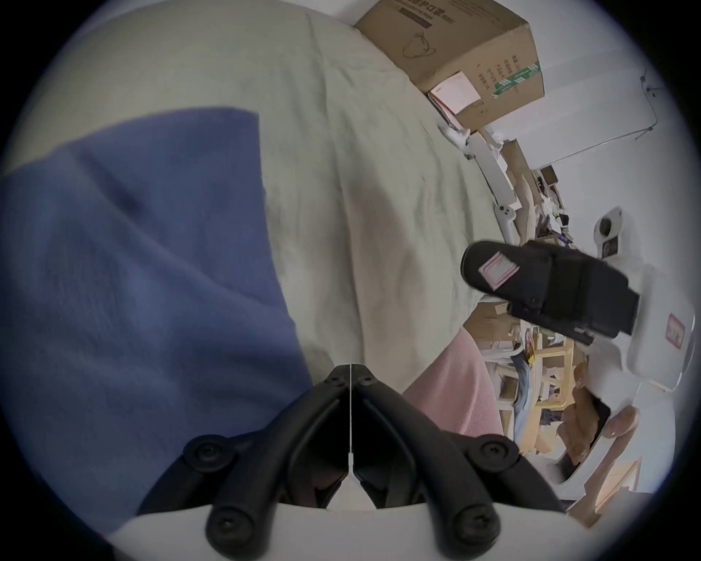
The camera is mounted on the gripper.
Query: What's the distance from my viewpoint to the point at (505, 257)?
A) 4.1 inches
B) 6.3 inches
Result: A) 4.1 inches
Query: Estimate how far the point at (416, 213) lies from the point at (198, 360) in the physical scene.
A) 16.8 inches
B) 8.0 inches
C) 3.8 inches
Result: B) 8.0 inches
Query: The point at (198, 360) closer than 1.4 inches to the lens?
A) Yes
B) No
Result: B) No
